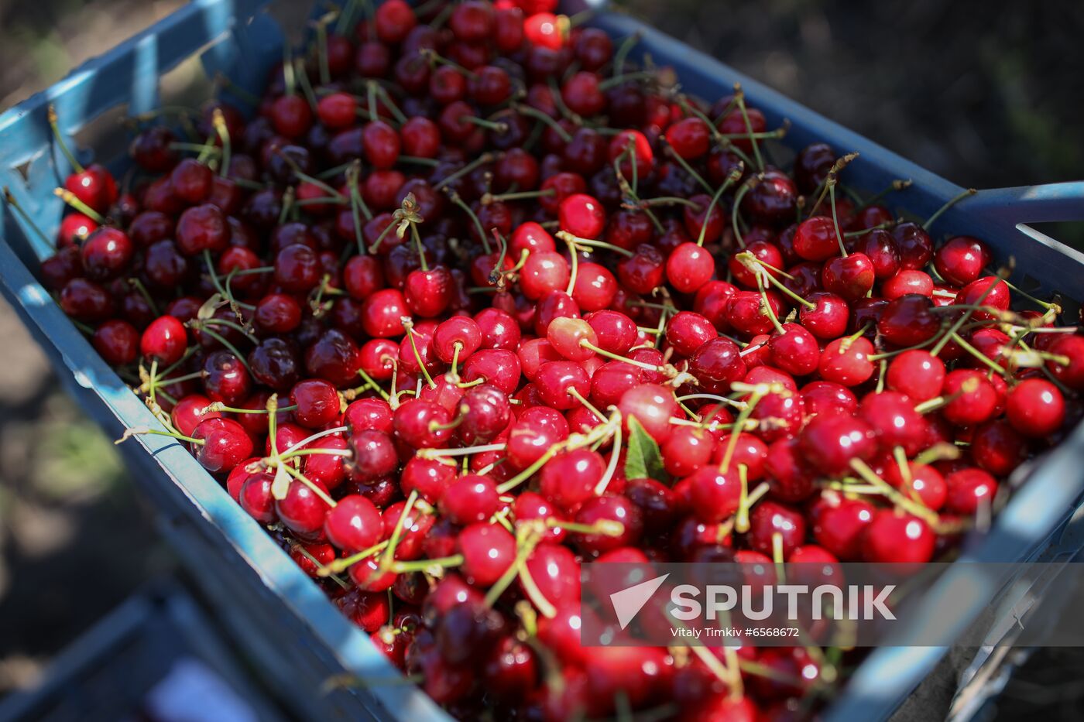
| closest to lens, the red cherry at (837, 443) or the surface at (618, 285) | the red cherry at (837, 443) |
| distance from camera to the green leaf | 32.6 centimeters |
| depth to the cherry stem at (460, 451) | 31.8 centimeters |
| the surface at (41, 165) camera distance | 42.9 centimeters |
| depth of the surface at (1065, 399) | 31.3 centimeters |
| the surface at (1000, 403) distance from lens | 32.1 centimeters |
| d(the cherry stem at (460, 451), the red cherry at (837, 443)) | 10.8 centimeters |
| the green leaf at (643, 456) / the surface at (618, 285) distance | 8.8 centimeters |
